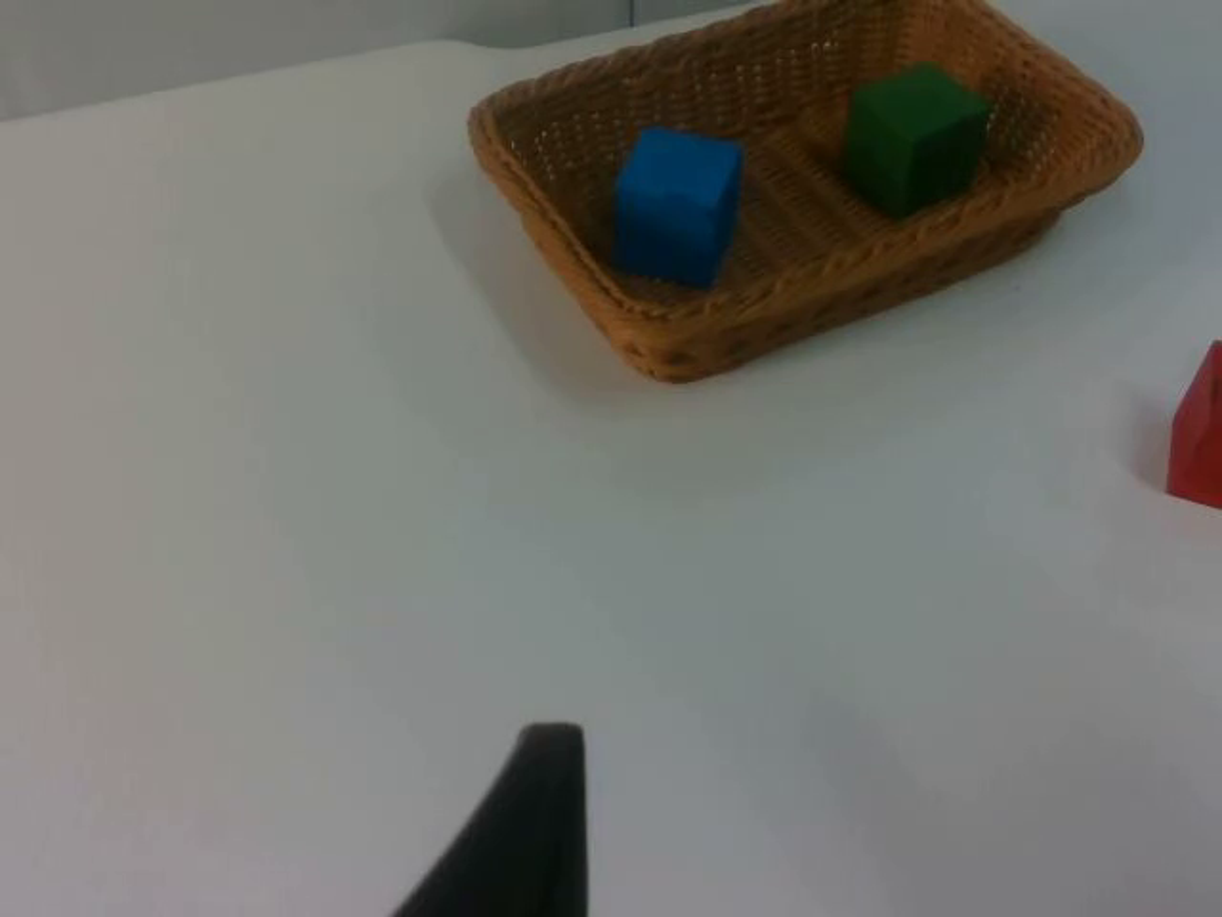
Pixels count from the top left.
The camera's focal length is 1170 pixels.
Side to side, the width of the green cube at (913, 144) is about 6.8 centimetres.
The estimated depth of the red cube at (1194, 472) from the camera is 49.5 centimetres.
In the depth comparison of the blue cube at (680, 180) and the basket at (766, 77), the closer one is the blue cube.
